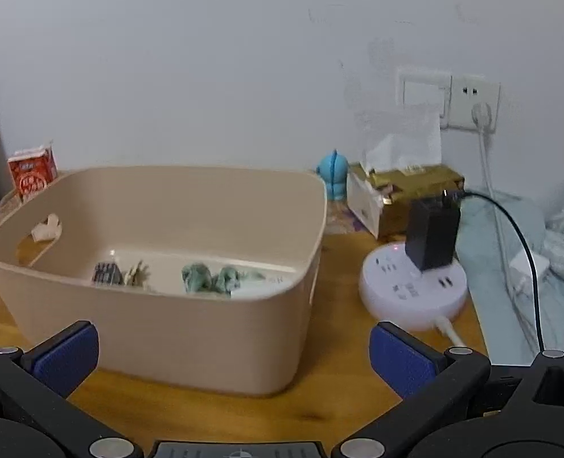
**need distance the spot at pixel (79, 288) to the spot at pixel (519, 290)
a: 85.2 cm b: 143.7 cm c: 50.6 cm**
c

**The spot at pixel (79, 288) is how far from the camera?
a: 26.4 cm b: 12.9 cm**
a

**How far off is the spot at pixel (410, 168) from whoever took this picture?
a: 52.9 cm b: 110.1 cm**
a

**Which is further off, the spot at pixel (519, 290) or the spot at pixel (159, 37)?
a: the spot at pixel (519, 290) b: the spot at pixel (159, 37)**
b

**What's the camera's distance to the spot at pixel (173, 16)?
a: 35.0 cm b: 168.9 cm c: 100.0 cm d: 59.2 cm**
d

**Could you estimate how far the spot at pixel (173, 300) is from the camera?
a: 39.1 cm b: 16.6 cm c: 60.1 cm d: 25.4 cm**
d

